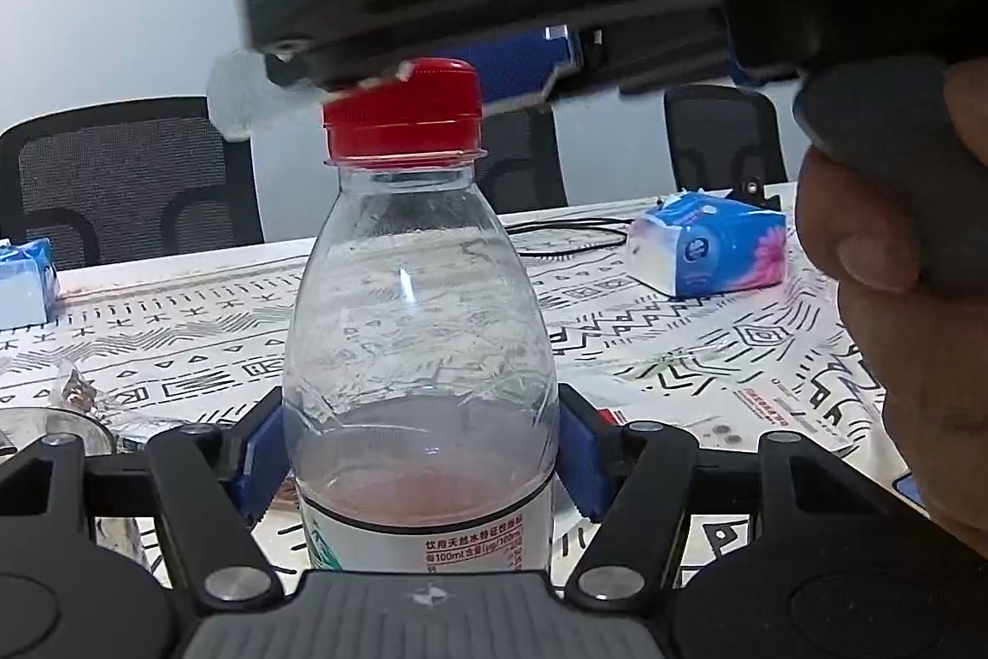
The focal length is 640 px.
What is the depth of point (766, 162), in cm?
149.6
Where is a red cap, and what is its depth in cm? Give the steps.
Location: (402, 117)
Edges: (323, 118), (481, 109)
Size in pixels = sqrt((481 - 323)**2 + (118 - 109)**2) = 158 px
Physical size ~ 3.0 cm
Depth = focal length * physical size / size in pixels = 640 * 3.0 / 158 = 12.2 cm
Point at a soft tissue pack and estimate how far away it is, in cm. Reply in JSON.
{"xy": [708, 245], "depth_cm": 53.1}
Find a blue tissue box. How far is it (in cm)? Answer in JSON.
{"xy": [3, 292], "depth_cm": 50.7}
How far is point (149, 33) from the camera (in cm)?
138.8
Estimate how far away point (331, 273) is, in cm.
12.2
